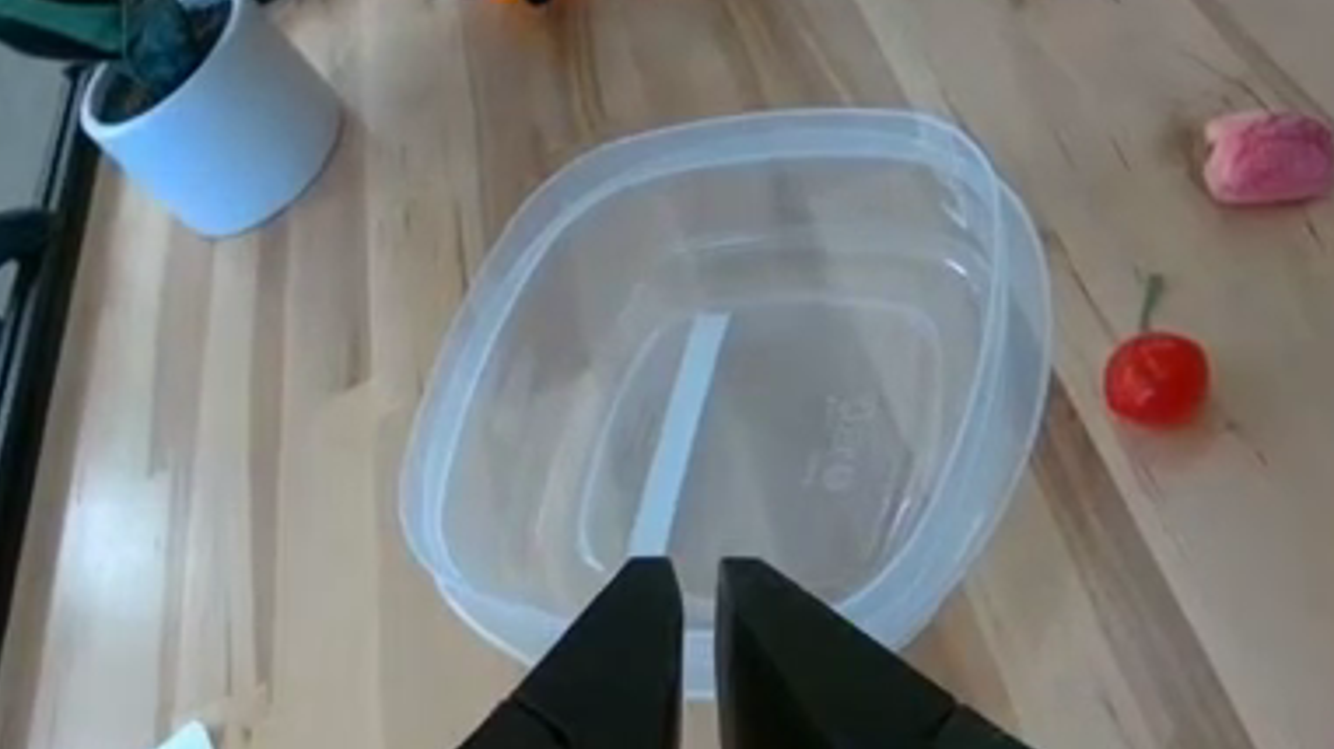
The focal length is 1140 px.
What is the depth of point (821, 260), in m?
0.36
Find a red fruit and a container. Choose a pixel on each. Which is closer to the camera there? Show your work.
Red fruit: at (1157, 362), depth ≈ 27.2 cm
Container: at (737, 376), depth ≈ 34.7 cm
Depths: 27.2 < 34.7
Closer: red fruit
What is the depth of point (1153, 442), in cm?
27.6
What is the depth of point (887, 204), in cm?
35.6
